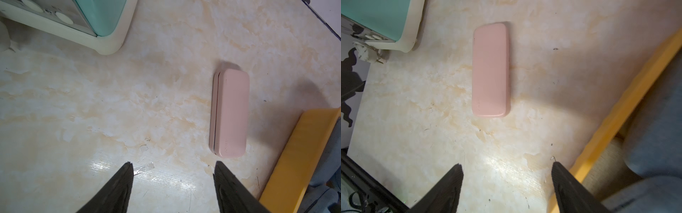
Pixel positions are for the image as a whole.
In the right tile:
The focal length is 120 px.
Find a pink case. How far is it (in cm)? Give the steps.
Location: (490, 70)
Endpoints: (490, 24), (491, 116)
Span in pixels = √((491 - 490)² + (116 - 24)²) = 92 px
True span ≈ 16.3 cm
Depth = focal length · true span / span in pixels = 120 · 16.3 / 92 = 21.3 cm
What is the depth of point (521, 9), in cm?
24.3
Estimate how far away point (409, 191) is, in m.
0.29
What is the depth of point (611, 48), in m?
0.19
